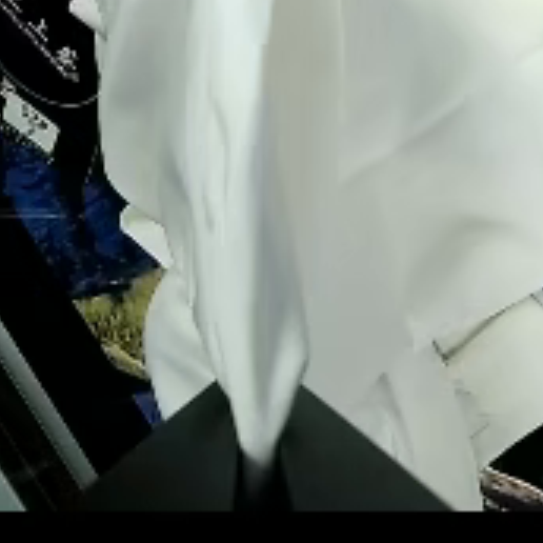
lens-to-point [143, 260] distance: 38.5 cm
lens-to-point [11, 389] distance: 40.1 cm
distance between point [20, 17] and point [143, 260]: 14.3 cm
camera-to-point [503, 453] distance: 36.7 cm
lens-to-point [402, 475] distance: 13.0 cm
